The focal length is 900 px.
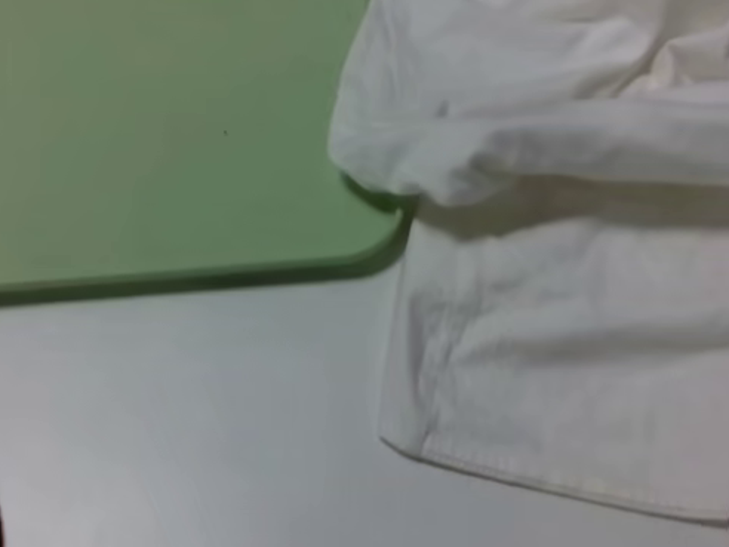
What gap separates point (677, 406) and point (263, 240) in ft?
0.641

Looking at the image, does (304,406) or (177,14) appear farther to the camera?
(177,14)

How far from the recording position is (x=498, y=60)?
462 mm

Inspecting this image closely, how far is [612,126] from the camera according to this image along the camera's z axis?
380mm

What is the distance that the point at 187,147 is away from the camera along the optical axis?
449 millimetres

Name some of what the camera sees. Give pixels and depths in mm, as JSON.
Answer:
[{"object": "tray", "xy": [119, 100], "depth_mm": 465}]

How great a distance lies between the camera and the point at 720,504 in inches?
14.47

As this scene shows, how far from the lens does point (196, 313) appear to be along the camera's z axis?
40.7 centimetres

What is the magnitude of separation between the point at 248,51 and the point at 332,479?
237 millimetres

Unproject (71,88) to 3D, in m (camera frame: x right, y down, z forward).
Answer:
(-0.154, -0.098, 0.470)

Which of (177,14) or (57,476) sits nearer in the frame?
(57,476)

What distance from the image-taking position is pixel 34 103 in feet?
1.525

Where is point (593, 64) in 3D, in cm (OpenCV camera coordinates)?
(11.5, -10.5, 46.0)

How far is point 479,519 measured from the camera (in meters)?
0.363

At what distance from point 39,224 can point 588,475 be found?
273mm

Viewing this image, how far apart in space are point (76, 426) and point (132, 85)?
187mm

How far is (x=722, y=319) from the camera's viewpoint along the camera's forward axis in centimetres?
40.8
